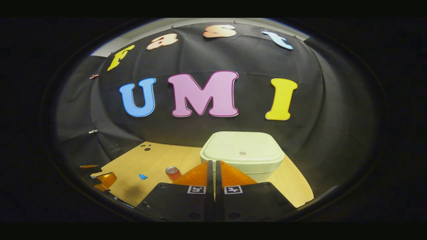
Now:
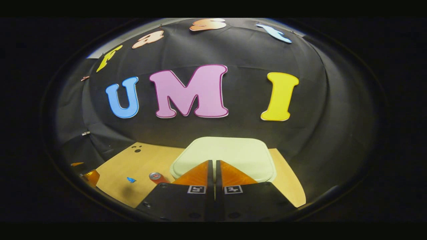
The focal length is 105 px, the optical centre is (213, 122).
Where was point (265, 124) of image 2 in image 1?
[269, 123]
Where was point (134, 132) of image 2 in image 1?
[146, 131]
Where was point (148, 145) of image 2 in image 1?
[158, 144]
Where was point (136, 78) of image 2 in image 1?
[154, 79]
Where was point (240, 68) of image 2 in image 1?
[248, 74]
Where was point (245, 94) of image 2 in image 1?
[253, 97]
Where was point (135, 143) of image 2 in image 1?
[144, 142]
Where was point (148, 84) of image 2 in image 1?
[166, 85]
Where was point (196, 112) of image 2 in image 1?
[210, 111]
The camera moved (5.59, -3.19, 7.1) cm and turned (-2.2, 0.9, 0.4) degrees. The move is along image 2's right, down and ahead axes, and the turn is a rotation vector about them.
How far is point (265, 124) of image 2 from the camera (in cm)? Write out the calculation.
Same point in image 1: (269, 123)
Lens distortion: too large to triangulate
Estimated depth: about 51.1 cm
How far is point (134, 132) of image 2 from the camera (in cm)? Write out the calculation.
Same point in image 1: (146, 131)
Lens distortion: too large to triangulate
Estimated depth: about 61.9 cm
